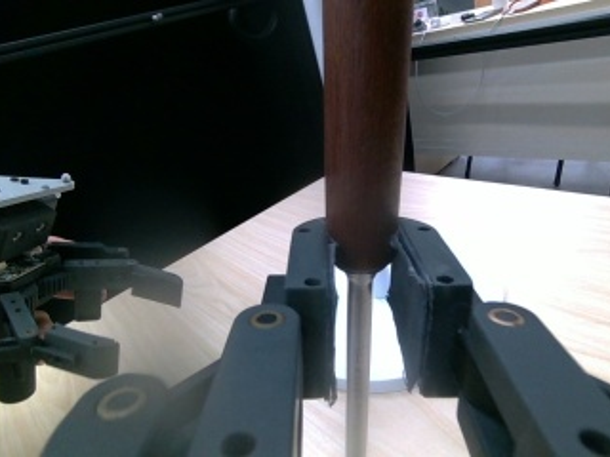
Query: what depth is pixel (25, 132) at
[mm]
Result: 885 millimetres.
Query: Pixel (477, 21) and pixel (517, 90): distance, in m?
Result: It's about 0.28 metres.
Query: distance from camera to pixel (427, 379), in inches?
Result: Around 3 inches.
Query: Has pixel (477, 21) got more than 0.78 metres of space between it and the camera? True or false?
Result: true
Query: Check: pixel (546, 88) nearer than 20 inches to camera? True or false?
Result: false
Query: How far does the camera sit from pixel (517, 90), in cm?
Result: That's 135 centimetres.
